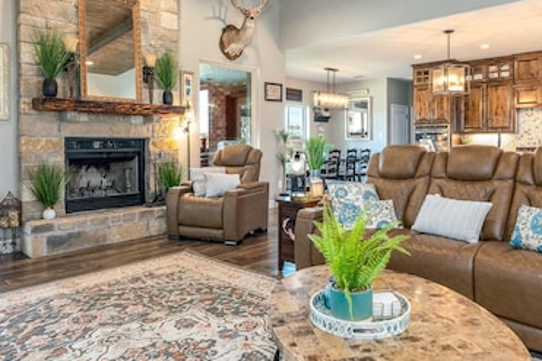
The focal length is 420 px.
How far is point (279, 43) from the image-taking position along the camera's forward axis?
704cm

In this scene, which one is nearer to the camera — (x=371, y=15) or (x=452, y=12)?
(x=452, y=12)

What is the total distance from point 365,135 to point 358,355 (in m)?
9.97

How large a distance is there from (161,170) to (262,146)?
1911 mm

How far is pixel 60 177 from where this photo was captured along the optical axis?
481cm

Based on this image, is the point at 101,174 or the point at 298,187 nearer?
the point at 101,174

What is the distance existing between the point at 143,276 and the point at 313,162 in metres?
1.98

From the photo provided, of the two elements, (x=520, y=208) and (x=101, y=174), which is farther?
(x=101, y=174)

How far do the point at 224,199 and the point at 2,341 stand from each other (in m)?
2.53

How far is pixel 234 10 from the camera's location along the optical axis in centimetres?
641

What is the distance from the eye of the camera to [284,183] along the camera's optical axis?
767 centimetres

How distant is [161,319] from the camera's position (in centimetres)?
287

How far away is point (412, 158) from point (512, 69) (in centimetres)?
504

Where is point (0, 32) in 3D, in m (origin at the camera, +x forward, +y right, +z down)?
(4.45, -2.81, -1.56)

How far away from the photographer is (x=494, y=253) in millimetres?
2451

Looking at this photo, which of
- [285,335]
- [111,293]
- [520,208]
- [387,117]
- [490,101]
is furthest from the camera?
[387,117]

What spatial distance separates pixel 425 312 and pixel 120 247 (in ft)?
12.8

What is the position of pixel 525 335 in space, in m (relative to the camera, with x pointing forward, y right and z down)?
(2.28, 1.42, 0.85)

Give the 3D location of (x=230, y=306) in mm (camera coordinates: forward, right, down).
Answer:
(3059, -275, 880)

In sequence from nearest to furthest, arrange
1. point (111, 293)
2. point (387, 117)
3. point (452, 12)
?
point (111, 293)
point (452, 12)
point (387, 117)

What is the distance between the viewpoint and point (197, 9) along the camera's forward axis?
6.02 metres

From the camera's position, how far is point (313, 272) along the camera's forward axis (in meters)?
2.19

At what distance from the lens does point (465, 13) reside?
15.2 ft
